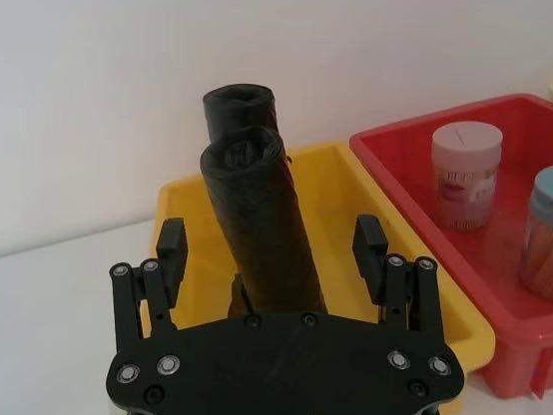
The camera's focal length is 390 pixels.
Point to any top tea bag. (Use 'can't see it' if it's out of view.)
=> can't see it
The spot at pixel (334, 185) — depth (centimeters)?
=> That's 42.8 cm.
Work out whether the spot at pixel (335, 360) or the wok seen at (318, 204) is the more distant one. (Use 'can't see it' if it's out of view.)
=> can't see it
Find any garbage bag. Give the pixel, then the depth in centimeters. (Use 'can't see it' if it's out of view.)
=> (265, 226), 19.4 cm
